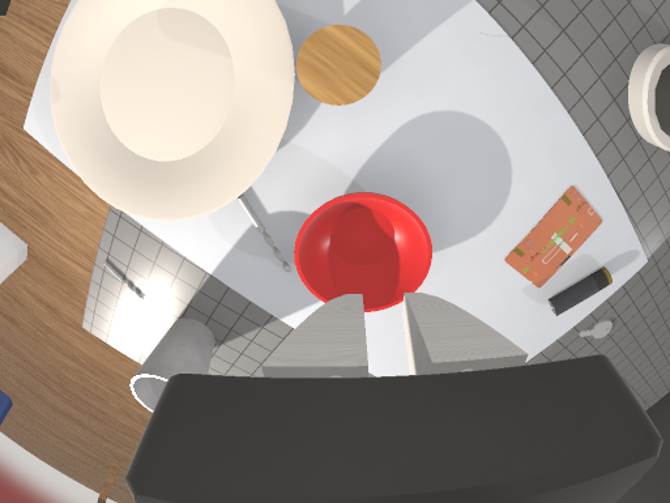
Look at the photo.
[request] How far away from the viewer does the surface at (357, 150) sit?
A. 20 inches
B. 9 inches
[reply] B.
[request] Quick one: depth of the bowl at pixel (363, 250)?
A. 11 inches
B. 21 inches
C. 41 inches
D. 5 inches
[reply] A.
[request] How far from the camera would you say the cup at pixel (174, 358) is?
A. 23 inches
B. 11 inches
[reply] B.
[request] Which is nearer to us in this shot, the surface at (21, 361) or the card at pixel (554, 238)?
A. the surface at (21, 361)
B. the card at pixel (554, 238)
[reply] B.
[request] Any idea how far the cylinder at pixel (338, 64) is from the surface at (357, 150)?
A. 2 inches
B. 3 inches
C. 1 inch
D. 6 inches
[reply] B.
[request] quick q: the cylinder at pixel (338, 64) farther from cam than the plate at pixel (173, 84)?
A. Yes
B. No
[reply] B.
